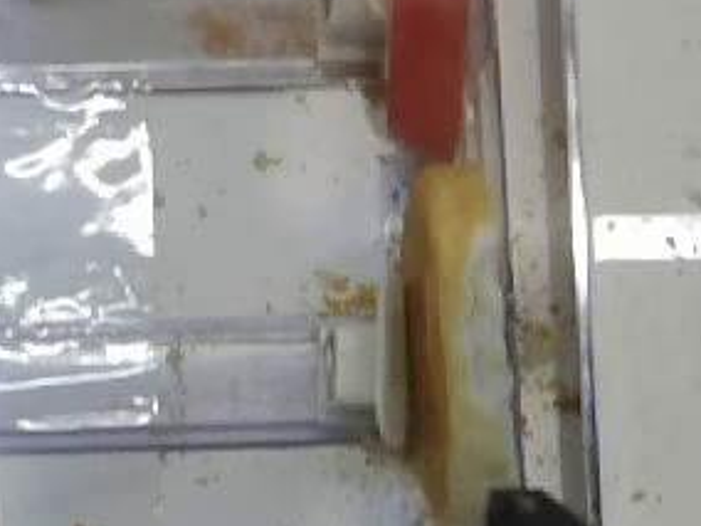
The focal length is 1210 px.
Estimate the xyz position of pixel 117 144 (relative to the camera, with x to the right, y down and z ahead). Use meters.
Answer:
(-0.067, -0.034, 0.345)

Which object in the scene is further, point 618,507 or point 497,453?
point 618,507

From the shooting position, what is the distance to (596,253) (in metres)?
0.350

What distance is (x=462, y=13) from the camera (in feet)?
0.983

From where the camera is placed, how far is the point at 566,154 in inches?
14.01

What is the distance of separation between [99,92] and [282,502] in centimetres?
12.9

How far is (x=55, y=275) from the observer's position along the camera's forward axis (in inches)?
13.27

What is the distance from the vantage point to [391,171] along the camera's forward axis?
0.351 meters

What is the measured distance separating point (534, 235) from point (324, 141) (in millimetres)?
65

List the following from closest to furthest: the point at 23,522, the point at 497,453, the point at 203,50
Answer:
the point at 497,453 → the point at 23,522 → the point at 203,50

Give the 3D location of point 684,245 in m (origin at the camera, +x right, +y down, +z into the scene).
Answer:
(0.093, -0.005, 0.353)

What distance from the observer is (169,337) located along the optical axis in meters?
0.337

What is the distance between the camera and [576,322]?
0.347 meters

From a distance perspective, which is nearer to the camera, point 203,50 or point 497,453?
point 497,453

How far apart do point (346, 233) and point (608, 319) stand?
7.7 centimetres

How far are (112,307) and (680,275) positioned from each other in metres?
0.160

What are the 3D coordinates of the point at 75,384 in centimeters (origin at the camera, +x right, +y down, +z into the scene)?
(-7.7, 3.4, 33.2)

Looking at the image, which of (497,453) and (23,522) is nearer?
(497,453)

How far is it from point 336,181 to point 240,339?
5.3 cm

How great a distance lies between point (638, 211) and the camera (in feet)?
1.159

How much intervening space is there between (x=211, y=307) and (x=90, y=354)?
37 millimetres

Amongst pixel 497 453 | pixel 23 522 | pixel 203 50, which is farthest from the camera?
pixel 203 50

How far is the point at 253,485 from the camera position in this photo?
1.090 ft
